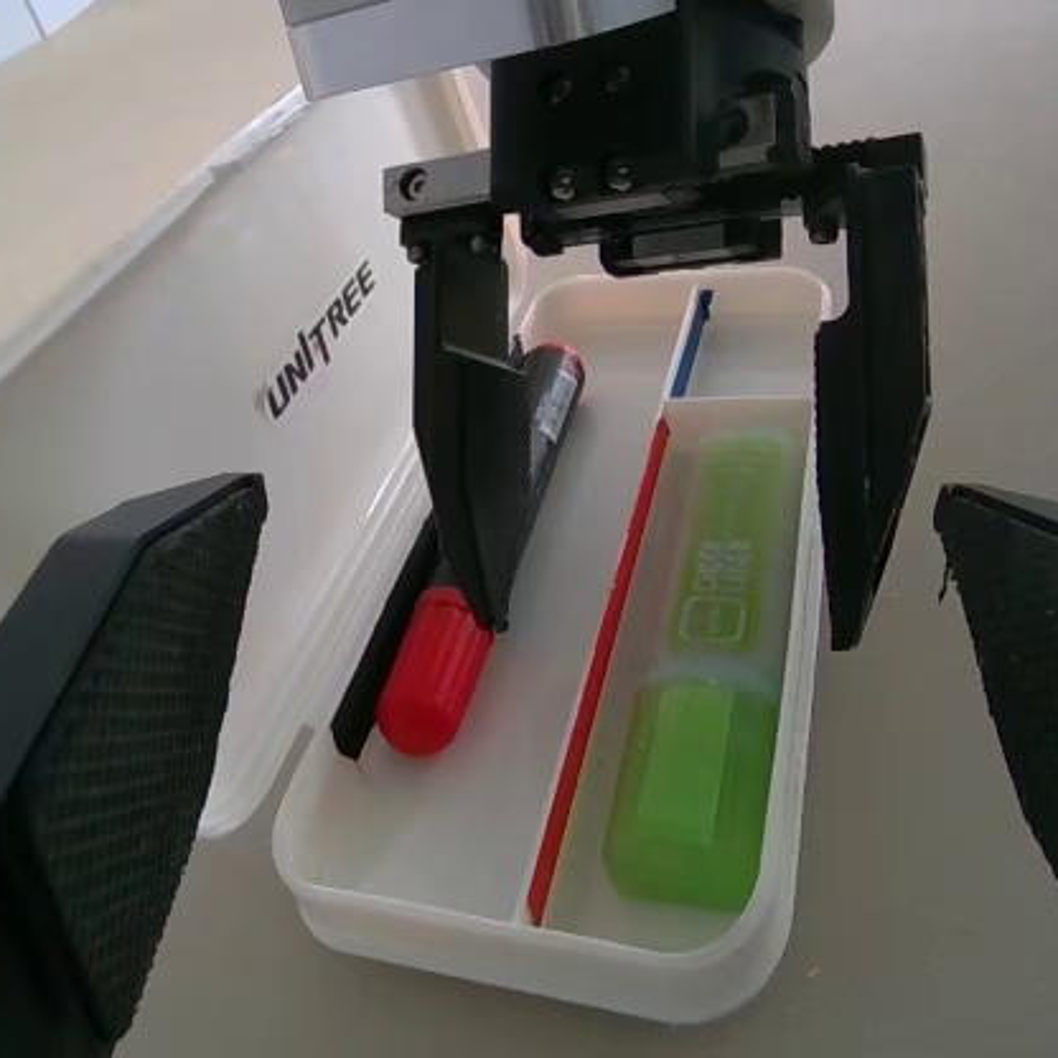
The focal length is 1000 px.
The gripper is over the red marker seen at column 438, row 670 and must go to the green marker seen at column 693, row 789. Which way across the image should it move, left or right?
right
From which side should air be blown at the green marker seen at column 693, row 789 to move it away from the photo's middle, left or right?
left
